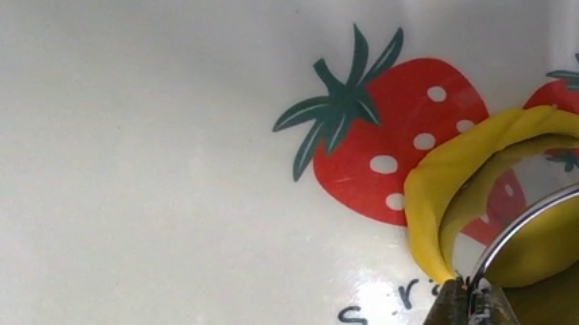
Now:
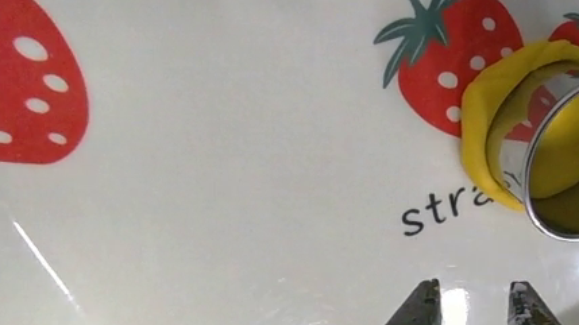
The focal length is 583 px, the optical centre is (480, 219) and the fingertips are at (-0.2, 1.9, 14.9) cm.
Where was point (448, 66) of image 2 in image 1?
[383, 148]
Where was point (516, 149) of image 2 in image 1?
[473, 250]
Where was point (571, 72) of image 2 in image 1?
[552, 151]
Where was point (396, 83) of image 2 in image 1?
[311, 174]
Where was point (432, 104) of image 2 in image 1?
[365, 193]
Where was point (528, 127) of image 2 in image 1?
[488, 225]
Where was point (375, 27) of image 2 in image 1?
[274, 112]
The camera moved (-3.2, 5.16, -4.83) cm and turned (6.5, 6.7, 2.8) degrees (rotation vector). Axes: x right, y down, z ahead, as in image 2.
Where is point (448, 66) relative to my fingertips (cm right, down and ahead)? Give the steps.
Match in image 1: (383, 148)
Lens distortion: small
Without the rotation = (383, 148) rotated by (-6.5, -6.7, -2.8) degrees = (310, 220)
Disparity in y = 220 − 66 = 154 px
Pixels from centre = 220 − 219 = 1 px
Depth = (focal length × move down − pixels from centre × move ahead) ÷ disparity = (583 × 5.16 − 1 × (-4.83)) ÷ 154 = (3008.28 − (-4.83)) ÷ 154 = 3013.11 ÷ 154 = 19.6 cm
Right of the camera = (x − centre x) × depth ÷ focal length = (448 − 480) × 19.6 ÷ 583 = -1.1 cm
Down from the camera = (y − centre y) × depth ÷ focal length = (66 − 219) × 19.6 ÷ 583 = -5.1 cm
From the fingertips = (right, down, depth) − fingertips = (-1.1, -5.1, 19.6) − (-0.2, 1.9, 14.9) = (-0.9, -7.0, 4.7) cm
Between the fingers? no
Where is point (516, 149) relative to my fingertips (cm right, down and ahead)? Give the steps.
Match in image 1: (473, 250)
Lens distortion: small
Without the rotation = (473, 250) rotated by (-6.5, -6.7, -2.8) degrees = (407, 320)
Disparity in y = 320 − 149 = 171 px
Pixels from centre = 320 − 219 = 101 px
Depth = (focal length × move down − pixels from centre × move ahead) ÷ disparity = (583 × 5.16 − 101 × (-4.83)) ÷ 171 = (3008.28 − (-487.83)) ÷ 171 = 3496.11 ÷ 171 = 20.4 cm
Right of the camera = (x − centre x) × depth ÷ focal length = (516 − 480) × 20.4 ÷ 583 = 1.3 cm
Down from the camera = (y − centre y) × depth ÷ focal length = (149 − 219) × 20.4 ÷ 583 = -2.4 cm
From the fingertips = (right, down, depth) − fingertips = (1.3, -2.4, 20.4) − (-0.2, 1.9, 14.9) = (1.5, -4.3, 5.5) cm
Between the fingers? no
